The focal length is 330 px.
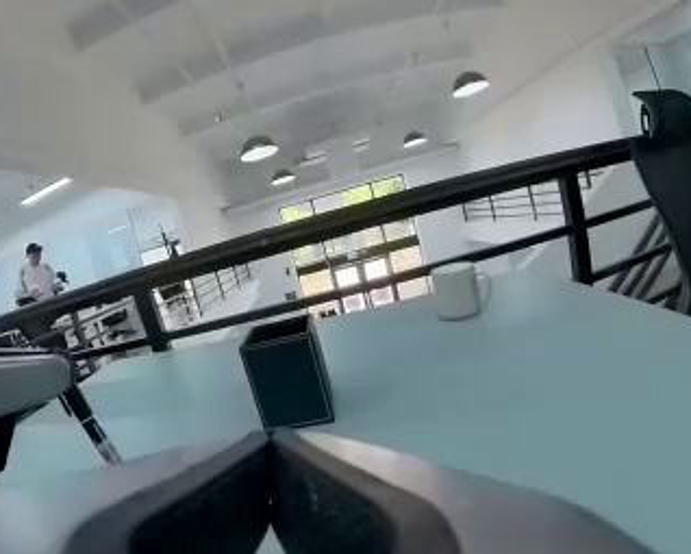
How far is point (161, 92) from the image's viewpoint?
13.322 ft

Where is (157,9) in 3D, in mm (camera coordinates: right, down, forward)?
(-1932, -3027, 2611)

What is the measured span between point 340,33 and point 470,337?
5134mm

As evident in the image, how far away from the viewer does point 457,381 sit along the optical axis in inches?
17.63

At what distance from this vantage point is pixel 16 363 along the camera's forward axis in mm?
115

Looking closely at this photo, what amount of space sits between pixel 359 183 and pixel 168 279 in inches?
259.56

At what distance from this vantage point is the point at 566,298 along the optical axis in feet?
2.035

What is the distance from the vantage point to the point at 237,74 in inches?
176.45

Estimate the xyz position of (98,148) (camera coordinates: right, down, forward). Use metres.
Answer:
(-2.997, -1.626, 3.159)

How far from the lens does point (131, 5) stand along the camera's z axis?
7.881ft

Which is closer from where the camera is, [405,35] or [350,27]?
[350,27]

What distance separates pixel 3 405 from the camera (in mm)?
106

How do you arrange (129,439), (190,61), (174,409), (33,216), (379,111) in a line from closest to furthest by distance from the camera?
(129,439)
(174,409)
(190,61)
(33,216)
(379,111)

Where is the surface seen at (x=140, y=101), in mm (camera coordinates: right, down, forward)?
(-3087, -2798, 4052)

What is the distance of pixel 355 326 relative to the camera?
0.766 metres

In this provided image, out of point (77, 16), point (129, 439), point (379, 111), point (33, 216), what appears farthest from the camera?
point (379, 111)

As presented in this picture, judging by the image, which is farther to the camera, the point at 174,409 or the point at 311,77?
the point at 311,77

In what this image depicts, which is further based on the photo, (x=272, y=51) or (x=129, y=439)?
(x=272, y=51)

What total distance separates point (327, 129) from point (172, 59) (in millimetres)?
3615

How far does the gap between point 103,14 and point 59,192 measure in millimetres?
3394

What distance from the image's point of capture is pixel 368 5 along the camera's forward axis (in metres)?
3.996

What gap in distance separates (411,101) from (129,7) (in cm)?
554.5

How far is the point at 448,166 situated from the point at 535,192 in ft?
6.694
